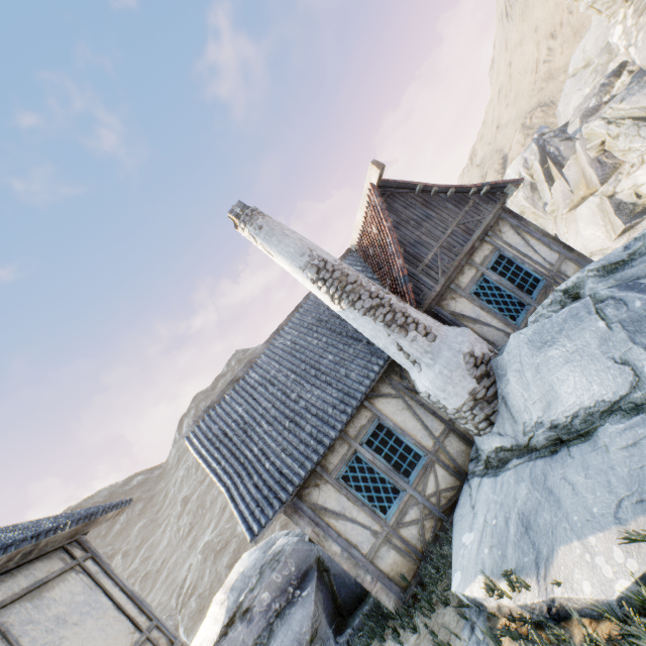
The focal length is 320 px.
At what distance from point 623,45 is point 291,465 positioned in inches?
1447

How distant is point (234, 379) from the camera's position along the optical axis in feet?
30.5

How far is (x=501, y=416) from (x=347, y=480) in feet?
10.8

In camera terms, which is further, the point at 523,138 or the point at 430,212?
the point at 523,138

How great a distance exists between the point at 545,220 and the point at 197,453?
3516cm

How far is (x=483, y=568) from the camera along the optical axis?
15.4 ft

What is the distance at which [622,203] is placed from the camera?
76.4ft

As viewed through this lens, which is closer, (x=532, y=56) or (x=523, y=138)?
(x=523, y=138)

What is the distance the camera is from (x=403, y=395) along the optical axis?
744cm

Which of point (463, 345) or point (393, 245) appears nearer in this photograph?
point (463, 345)

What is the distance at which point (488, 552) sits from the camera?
4.78 meters

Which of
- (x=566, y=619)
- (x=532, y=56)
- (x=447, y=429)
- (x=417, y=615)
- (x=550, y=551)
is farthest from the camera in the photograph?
(x=532, y=56)

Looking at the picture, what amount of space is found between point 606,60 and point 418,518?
41171 millimetres

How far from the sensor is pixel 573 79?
108ft

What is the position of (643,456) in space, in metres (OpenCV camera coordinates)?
(3.54, 1.48, 3.57)

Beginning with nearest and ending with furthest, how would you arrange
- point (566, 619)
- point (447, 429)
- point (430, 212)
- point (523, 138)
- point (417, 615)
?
1. point (566, 619)
2. point (417, 615)
3. point (447, 429)
4. point (430, 212)
5. point (523, 138)

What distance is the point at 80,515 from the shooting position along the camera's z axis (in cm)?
611

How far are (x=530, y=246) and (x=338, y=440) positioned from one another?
6.77 m

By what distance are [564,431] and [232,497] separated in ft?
20.3

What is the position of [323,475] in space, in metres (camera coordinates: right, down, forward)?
(0.01, 3.21, 6.79)

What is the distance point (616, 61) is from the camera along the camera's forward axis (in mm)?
24594

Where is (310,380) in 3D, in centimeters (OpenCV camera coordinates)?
(-31, 142, 803)

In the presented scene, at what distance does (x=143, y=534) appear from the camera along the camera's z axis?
66.8 metres
